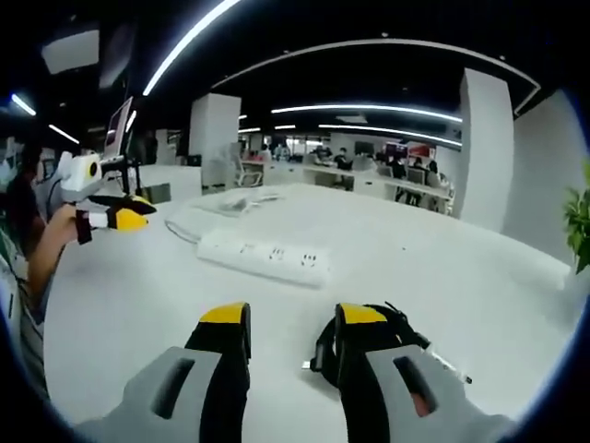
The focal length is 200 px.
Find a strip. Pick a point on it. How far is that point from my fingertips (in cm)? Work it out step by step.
Where the fingertips would meet: at (309, 301), depth ≈ 12.8 cm
Strip: at (265, 256), depth ≈ 26.7 cm
Forward = object depth - fingertip depth = 26.7 - 12.8 = 13.9 cm
Right of the fingertips ≈ -4.9 cm
Down from the fingertips ≈ -0.7 cm
Total distance = √(forward² + right² + down²) = √(13.9² + (-4.9)² + (-0.7)²) = 14.8 cm
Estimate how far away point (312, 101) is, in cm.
436.3
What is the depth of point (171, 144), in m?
4.244
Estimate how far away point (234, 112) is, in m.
4.301
